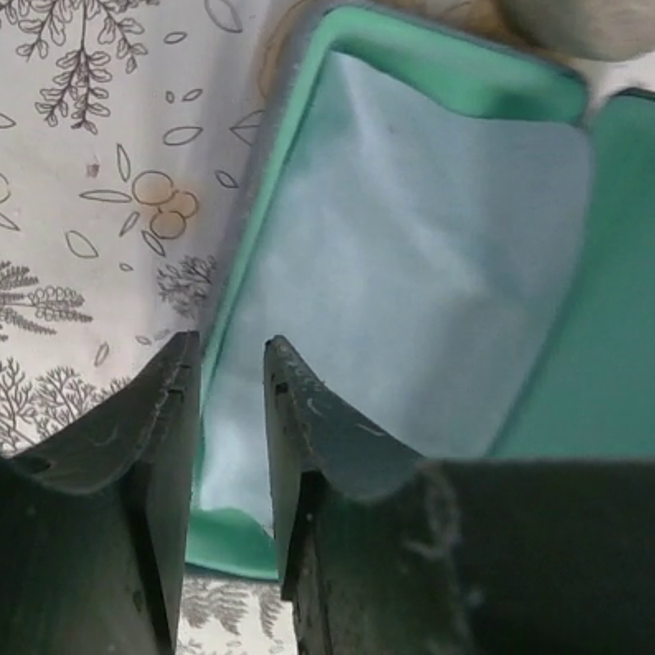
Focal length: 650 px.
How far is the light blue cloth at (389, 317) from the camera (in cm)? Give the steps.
Real size ~ 7.4 cm
Endpoints: (249, 271), (532, 365)
Size in pixels = sqrt((532 - 249)**2 + (365 - 271)**2) = 298 px
Depth = focal length * real size / size in pixels = 650 * 7.4 / 298 = 16.1 cm
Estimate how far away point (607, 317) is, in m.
0.142
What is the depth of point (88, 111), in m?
0.142
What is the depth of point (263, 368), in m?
0.166
